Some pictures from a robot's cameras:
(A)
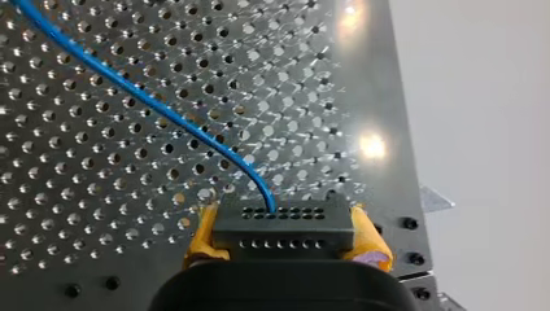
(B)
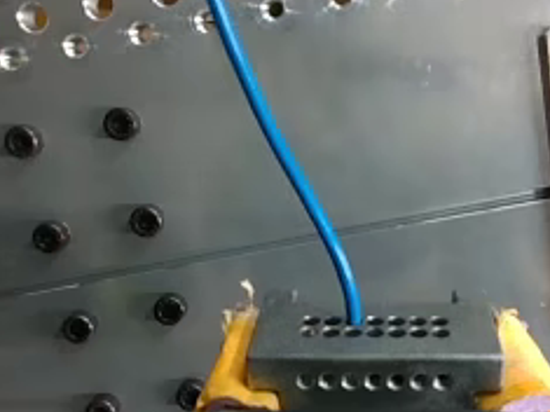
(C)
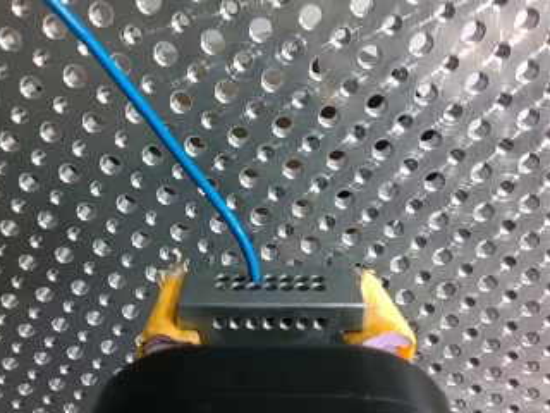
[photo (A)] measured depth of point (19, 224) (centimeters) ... 29.9
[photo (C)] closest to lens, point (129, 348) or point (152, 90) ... point (152, 90)
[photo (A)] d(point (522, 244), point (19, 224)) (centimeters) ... 43.0
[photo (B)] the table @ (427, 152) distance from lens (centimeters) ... 21.7
